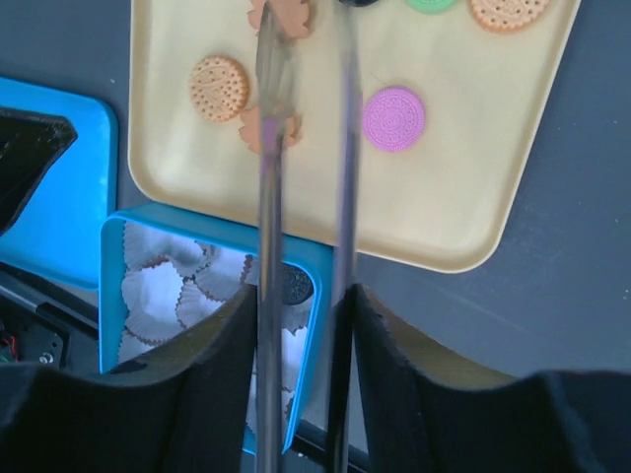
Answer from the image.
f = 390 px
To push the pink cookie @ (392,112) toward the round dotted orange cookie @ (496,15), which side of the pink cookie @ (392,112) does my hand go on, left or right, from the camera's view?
left
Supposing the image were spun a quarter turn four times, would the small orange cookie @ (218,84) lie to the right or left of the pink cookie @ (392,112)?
left
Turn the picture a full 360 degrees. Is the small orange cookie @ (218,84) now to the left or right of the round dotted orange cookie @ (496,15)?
left
